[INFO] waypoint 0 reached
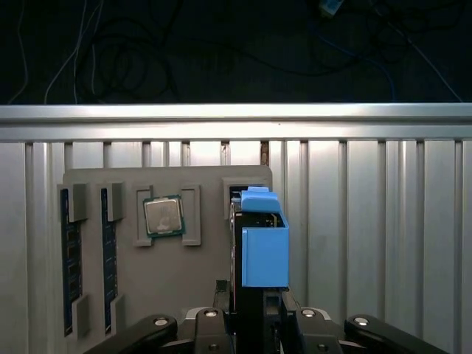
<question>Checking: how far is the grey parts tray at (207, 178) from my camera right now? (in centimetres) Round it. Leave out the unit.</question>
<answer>29</answer>
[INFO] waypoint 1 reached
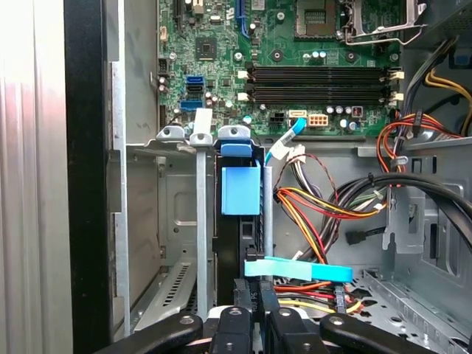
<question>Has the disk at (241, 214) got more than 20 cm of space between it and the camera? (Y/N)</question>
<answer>N</answer>
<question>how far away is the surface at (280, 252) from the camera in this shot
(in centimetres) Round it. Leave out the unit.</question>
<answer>32</answer>
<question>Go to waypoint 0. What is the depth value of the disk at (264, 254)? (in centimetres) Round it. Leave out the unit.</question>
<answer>12</answer>
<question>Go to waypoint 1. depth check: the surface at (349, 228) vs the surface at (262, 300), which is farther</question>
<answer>surface at (349, 228)</answer>
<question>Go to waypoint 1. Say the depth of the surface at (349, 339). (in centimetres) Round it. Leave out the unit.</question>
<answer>10</answer>
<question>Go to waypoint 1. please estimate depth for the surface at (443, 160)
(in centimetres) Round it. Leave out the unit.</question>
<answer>23</answer>
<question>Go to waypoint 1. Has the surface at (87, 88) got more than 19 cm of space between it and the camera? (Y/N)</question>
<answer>N</answer>
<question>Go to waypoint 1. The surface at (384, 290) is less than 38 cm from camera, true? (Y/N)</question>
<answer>Y</answer>
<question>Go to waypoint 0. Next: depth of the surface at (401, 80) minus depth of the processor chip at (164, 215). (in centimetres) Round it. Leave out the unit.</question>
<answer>86</answer>
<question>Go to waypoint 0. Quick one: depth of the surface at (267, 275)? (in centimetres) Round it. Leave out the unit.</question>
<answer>12</answer>
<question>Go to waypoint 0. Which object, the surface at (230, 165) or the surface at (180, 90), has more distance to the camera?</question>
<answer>surface at (180, 90)</answer>
